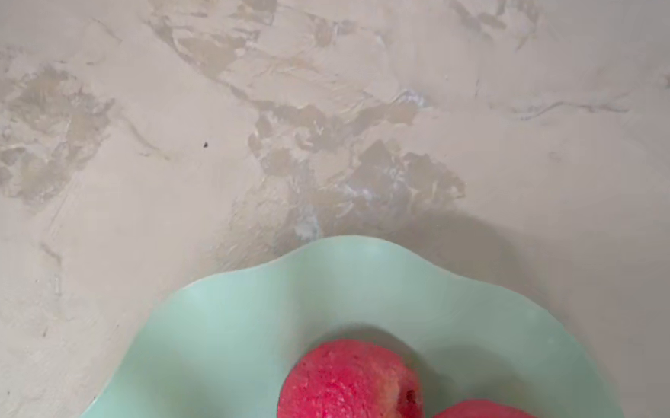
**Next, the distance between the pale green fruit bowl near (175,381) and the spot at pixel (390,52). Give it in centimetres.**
Just about 22.4 centimetres.

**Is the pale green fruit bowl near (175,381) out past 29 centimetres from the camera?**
No

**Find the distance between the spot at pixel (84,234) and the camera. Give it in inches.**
Looks like 11.1 inches.

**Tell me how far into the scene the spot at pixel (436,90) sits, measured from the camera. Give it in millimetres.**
Depth: 318 millimetres.

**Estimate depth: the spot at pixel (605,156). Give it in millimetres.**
Depth: 302 millimetres.

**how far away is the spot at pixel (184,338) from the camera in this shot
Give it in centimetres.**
Around 20.8 centimetres.

